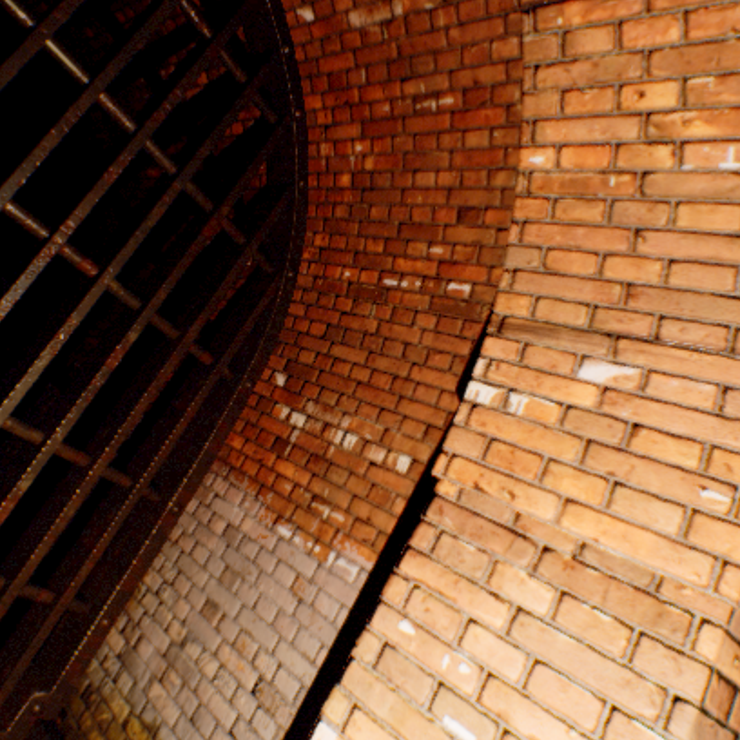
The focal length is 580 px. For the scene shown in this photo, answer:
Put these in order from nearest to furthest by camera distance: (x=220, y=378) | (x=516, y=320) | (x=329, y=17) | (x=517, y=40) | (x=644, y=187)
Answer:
(x=644, y=187), (x=516, y=320), (x=517, y=40), (x=329, y=17), (x=220, y=378)

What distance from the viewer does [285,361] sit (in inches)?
145

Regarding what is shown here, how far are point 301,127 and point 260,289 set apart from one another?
105 cm

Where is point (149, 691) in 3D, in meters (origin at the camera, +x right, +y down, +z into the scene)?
(-1.14, 1.65, 3.01)

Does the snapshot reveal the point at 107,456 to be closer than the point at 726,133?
No

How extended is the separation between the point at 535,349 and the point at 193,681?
2359mm

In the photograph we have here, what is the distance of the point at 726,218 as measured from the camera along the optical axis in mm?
1611

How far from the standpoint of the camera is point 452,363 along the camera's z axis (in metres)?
2.93

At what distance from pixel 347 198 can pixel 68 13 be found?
168 cm

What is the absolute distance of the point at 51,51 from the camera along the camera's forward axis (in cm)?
259

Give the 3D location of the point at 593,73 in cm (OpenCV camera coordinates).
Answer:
(67, -90, 175)

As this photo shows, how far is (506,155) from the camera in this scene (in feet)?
8.94

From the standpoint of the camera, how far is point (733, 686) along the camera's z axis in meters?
1.51

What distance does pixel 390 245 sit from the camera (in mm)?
3274

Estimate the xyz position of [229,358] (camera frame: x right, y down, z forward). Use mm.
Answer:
(-891, -83, 3601)

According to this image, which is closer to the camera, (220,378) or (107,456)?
(107,456)

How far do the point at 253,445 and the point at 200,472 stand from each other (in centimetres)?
39

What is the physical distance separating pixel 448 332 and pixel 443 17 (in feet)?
4.94

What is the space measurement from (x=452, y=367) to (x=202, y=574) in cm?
179

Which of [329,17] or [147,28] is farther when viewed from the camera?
[329,17]

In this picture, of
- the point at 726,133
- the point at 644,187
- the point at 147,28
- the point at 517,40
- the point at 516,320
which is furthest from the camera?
the point at 147,28

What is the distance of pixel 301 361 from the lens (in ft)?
11.8

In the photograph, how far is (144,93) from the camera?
472 centimetres
